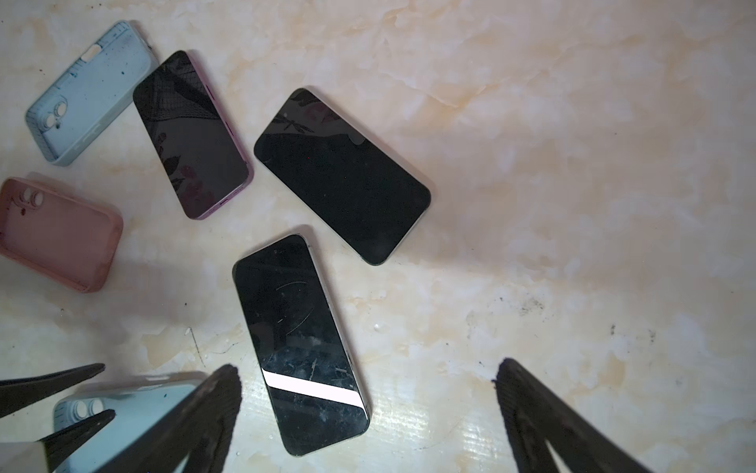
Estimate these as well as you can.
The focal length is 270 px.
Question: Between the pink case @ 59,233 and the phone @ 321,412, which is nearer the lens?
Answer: The phone

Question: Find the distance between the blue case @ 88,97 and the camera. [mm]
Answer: 279 millimetres

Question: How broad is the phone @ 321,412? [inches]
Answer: 3 inches

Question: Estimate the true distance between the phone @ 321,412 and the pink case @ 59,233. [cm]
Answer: 31 centimetres

